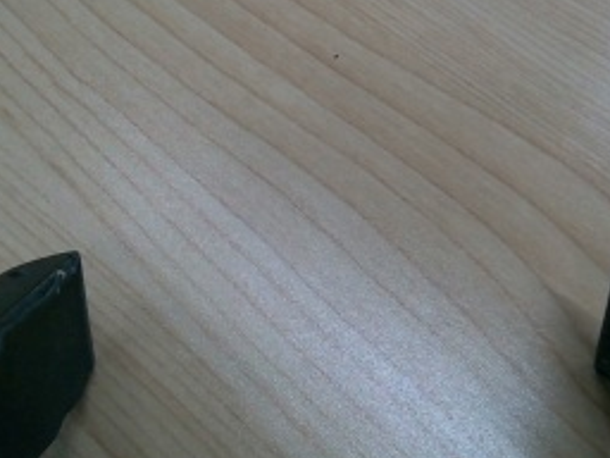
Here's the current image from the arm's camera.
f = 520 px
- Where along the depth axis is point (46, 316), counting from the camera, in inches?
= 2.7
- need distance point (403, 313) to point (46, 316)
[inches]
= 2.5
- Who's farther from the camera here, point (113, 311) or point (36, 318)?
= point (113, 311)
- distance from camera to point (403, 313), in inches?
= 4.0
- is the camera less than 10 inches away from point (360, 289)
= yes
- Work out how far point (334, 151) is from the camera's viewpoint. [inches]
= 4.7
